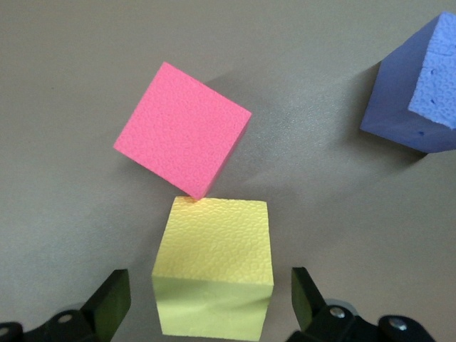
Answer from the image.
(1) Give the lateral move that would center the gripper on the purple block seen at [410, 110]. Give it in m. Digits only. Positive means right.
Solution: +0.114
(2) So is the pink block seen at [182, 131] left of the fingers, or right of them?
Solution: left
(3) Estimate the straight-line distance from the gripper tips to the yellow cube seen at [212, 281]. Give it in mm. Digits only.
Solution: 31
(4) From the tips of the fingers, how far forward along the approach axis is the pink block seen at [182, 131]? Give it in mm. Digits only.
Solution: 7
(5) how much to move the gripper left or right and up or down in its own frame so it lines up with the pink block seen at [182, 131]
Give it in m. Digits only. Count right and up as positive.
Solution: (-0.016, +0.083)
